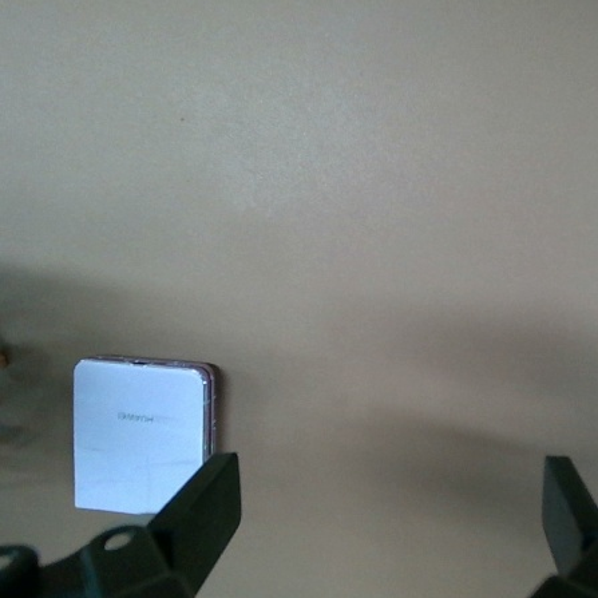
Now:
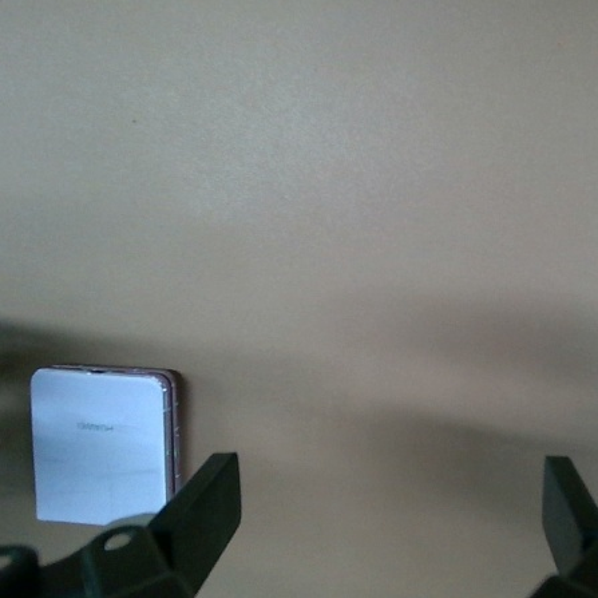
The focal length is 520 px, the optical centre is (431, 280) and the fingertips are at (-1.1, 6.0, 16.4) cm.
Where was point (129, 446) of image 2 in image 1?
[168, 437]
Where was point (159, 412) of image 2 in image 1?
[199, 405]
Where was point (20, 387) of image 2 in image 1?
[62, 377]
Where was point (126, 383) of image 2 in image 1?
[167, 375]
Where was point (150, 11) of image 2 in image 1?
[201, 12]
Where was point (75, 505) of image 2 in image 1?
[113, 494]
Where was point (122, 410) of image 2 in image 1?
[162, 401]
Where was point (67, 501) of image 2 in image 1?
[105, 489]
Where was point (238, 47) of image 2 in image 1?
[286, 49]
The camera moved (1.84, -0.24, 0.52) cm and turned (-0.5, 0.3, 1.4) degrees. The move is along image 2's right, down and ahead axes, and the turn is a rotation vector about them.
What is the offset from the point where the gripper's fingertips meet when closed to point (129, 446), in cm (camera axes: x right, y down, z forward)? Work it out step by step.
In image 1: (168, 437)
Lens distortion: small
Corrected for the turn = (168, 437) rotated by (0.5, -0.3, -1.4) degrees = (169, 439)
Shift in x = 169 - 129 = 40 px
Pixels from centre = 169 - 431 = -262 px
Depth = (focal length · move right - pixels from centre · move ahead) / shift = (520 · 1.84 - (-262) · 0.52) / 40 = (956.8 - (-136.24)) / 40 = 1093.04 / 40 = 27.3 cm
Right of the camera ≈ -16.1 cm
Down from the camera ≈ 8.8 cm
From the fingertips = (right, down, depth) - fingertips = (-16.1, 8.8, 27.3) - (-1.1, 6.0, 16.4) = (-15.0, 2.8, 10.9) cm
If I closed now, would that point be between the fingertips? no
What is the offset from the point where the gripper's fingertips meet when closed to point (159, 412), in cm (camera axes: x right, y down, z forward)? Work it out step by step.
In image 1: (199, 405)
Lens distortion: small
Corrected for the turn = (199, 405) rotated by (0.5, -0.3, -1.4) degrees = (199, 406)
Shift in x = 199 - 159 = 40 px
Pixels from centre = 199 - 431 = -232 px
Depth = (focal length · move right - pixels from centre · move ahead) / shift = (520 · 1.84 - (-232) · 0.52) / 40 = (956.8 - (-120.64)) / 40 = 1077.44 / 40 = 26.9 cm
Right of the camera ≈ -14.2 cm
Down from the camera ≈ 7.0 cm
From the fingertips = (right, down, depth) - fingertips = (-14.2, 7.0, 26.9) - (-1.1, 6.0, 16.4) = (-13.1, 1.0, 10.5) cm
If I closed now, would that point be between the fingertips? no
